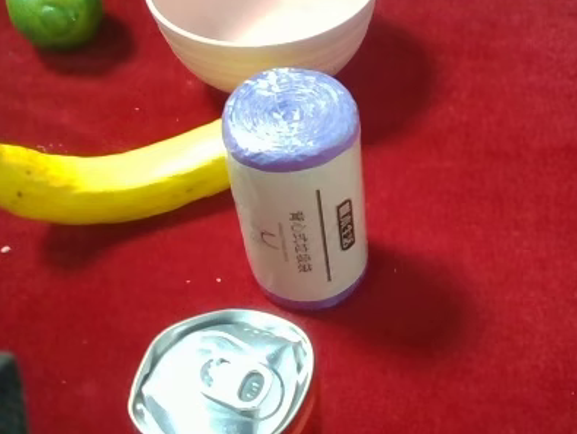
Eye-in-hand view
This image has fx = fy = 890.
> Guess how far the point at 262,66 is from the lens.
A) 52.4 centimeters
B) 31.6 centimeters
A) 52.4 centimeters
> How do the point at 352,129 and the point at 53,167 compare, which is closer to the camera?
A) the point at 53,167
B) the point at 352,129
B) the point at 352,129
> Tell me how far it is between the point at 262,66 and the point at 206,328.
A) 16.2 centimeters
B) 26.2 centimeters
B) 26.2 centimeters
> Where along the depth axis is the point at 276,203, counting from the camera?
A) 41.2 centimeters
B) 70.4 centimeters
A) 41.2 centimeters
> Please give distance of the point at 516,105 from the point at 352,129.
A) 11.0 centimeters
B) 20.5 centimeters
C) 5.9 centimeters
B) 20.5 centimeters
